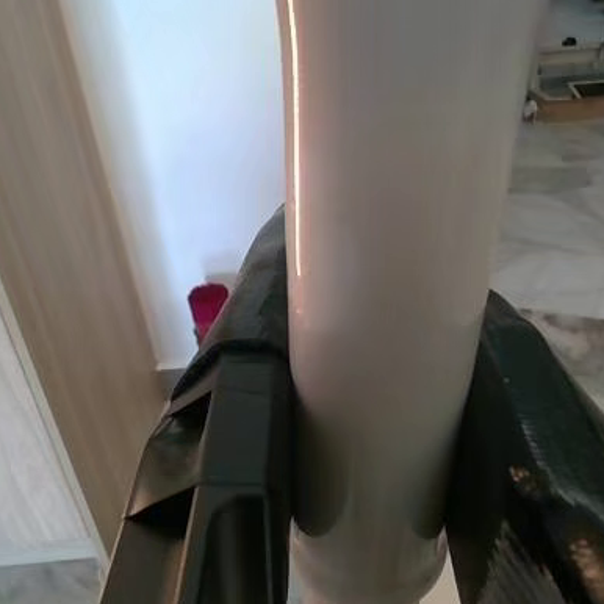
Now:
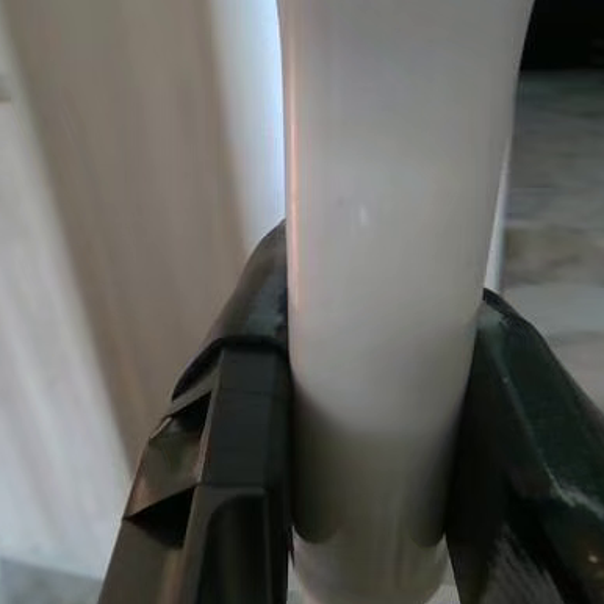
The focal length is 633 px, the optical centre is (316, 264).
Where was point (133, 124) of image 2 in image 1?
[13, 119]
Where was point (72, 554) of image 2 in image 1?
[5, 539]
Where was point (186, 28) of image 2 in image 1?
[44, 31]
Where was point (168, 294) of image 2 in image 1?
[65, 275]
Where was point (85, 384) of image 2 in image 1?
[8, 359]
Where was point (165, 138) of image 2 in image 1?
[41, 132]
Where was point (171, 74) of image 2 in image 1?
[37, 73]
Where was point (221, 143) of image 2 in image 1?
[87, 136]
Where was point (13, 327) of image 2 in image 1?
out of view
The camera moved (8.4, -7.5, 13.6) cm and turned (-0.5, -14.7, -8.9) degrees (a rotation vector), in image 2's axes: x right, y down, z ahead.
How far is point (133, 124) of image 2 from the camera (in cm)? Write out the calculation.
Match in image 1: (13, 119)
Lens distortion: small
Corrected for the turn = (13, 119) rotated by (0.5, 14.7, 8.9) degrees = (217, 95)
Parallax in x = 217 - 133 = 84 px
Pixels from centre = 217 - 316 = -99 px
Depth = (focal length * move right - pixels from centre * move ahead) / parallax = (633 * 8.4 - (-99) * 13.6) / 84 = (5317.2 - (-1346.4)) / 84 = 6663.6 / 84 = 79.3 cm
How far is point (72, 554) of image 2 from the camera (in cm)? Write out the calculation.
Match in image 1: (5, 539)
Lens distortion: small
Corrected for the turn = (5, 539) rotated by (0.5, 14.7, 8.9) degrees = (154, 473)
Parallax in x = 154 - 72 = 82 px
Pixels from centre = 154 - 316 = -162 px
Depth = (focal length * move right - pixels from centre * move ahead) / parallax = (633 * 8.4 - (-162) * 13.6) / 82 = (5317.2 - (-2203.2)) / 82 = 7520.4 / 82 = 91.7 cm
